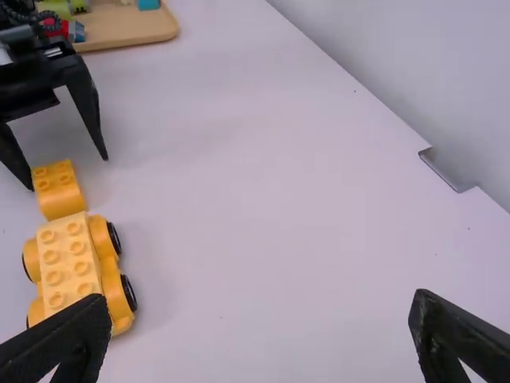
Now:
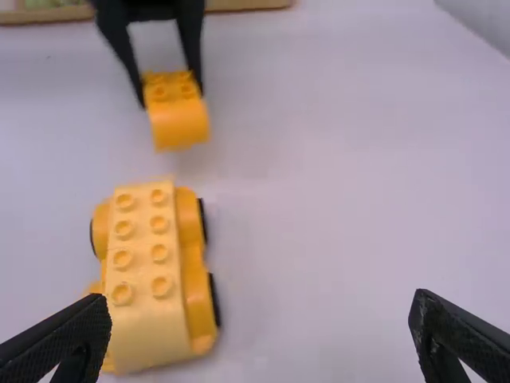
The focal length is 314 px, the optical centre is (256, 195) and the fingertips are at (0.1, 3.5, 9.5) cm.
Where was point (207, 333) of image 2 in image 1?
[125, 316]
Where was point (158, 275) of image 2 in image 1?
[82, 282]
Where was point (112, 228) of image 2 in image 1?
[41, 257]
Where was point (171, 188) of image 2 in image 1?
[83, 219]
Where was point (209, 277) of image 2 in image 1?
[123, 277]
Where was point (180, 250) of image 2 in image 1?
[97, 263]
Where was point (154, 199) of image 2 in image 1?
[71, 230]
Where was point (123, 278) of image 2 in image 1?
[56, 290]
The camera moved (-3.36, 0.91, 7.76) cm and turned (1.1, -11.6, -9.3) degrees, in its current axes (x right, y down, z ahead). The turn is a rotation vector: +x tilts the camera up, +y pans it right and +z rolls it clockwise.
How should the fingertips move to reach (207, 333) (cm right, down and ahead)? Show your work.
In image 1: (125, 316)
Lens distortion: small
Corrected for the turn = (125, 316) rotated by (-1.1, 11.6, 9.3) degrees = (177, 298)
Parallax in y = 298 - 333 = -35 px
Pixels from centre = 298 - 195 = 103 px
Depth = (focal length * move down - pixels from centre * move ahead) / parallax = (314 * 0.91 - 103 * 7.76) / (-35) = (285.74 - 799.28) / (-35) = -513.54 / (-35) = 14.7 cm
Right of the camera = (x - centre x) * depth / focal length = (207 - 256) * 14.7 / 314 = -2.3 cm
Down from the camera = (y - centre y) * depth / focal length = (333 - 195) * 14.7 / 314 = 6.5 cm
Offset = (right, down, depth) - fingertips = (-2.3, 6.5, 14.7) - (0.1, 3.5, 9.5) = (-2.4, 3.0, 5.2) cm
Between the fingers? no
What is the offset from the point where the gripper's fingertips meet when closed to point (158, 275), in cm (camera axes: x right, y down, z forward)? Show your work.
In image 1: (82, 282)
Lens distortion: small
Corrected for the turn = (82, 282) rotated by (-1.1, 11.6, 9.3) degrees = (146, 259)
Parallax in y = 259 - 275 = -16 px
Pixels from centre = 259 - 195 = 64 px
Depth = (focal length * move down - pixels from centre * move ahead) / parallax = (314 * 0.91 - 64 * 7.76) / (-16) = (285.74 - 496.64) / (-16) = -210.9 / (-16) = 13.2 cm
Right of the camera = (x - centre x) * depth / focal length = (158 - 256) * 13.2 / 314 = -4.1 cm
Down from the camera = (y - centre y) * depth / focal length = (275 - 195) * 13.2 / 314 = 3.4 cm
Offset = (right, down, depth) - fingertips = (-4.1, 3.4, 13.2) - (0.1, 3.5, 9.5) = (-4.2, -0.1, 3.7) cm
Between the fingers? no
